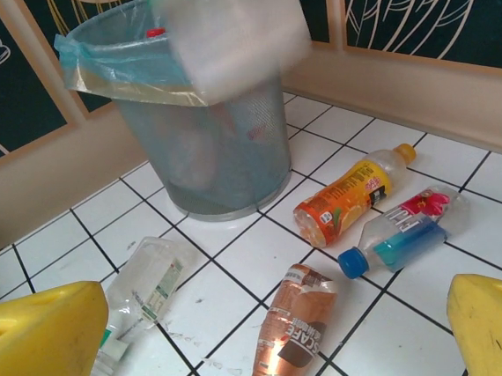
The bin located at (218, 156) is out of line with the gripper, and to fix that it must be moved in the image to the right.
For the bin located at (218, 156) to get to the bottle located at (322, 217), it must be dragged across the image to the right.
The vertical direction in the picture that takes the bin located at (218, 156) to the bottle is down.
